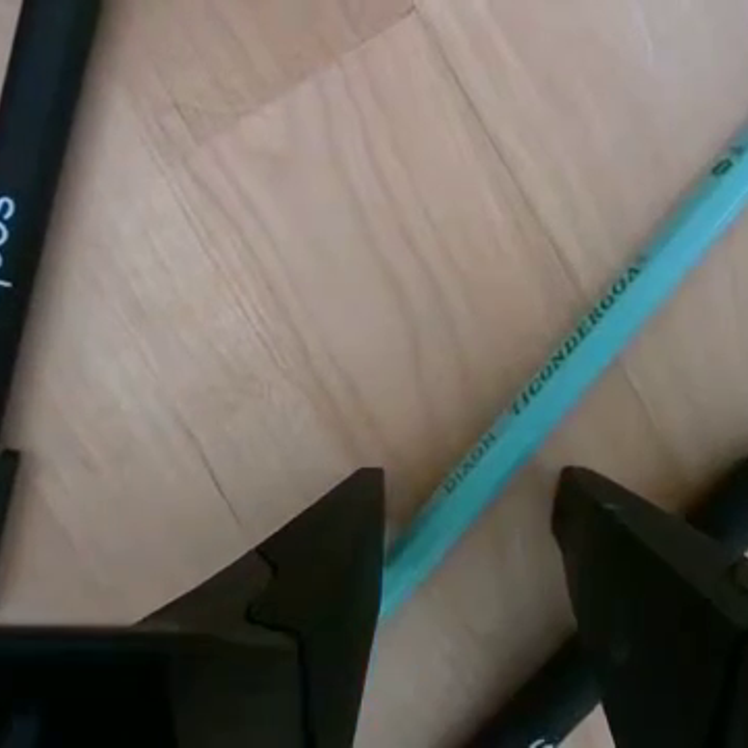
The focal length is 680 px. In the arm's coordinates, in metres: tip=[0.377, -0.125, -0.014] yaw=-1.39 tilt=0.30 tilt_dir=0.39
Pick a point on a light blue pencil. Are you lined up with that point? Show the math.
Light blue pencil: pixel (640, 281)
Where the gripper would land: (479, 498)
Gap right in the picture ≈ 0.022 m
Gap up in the picture ≈ 0.034 m
Picture right, in the arm's axes = (cos(yaw), sin(yaw)) = (cos(-1.39), sin(-1.39)) = (0.180, -0.984)
Picture up, in the arm's axes = (-sin(yaw), cos(yaw)) = (0.984, 0.180)
Move = gap right * picture right + gap up * picture up = 0.022 * (0.180, -0.984) + 0.034 * (0.984, 0.180) = (0.037, -0.016) m
Goal = tip + move = (0.377, -0.125) + (0.037, -0.016) = (0.414, -0.141) m
Distance to move = sqrt(0.037^2 + (-0.016)^2) = 0.040 m
Lined up (within 0.02 m)? 0.040 >= 0.02, so no
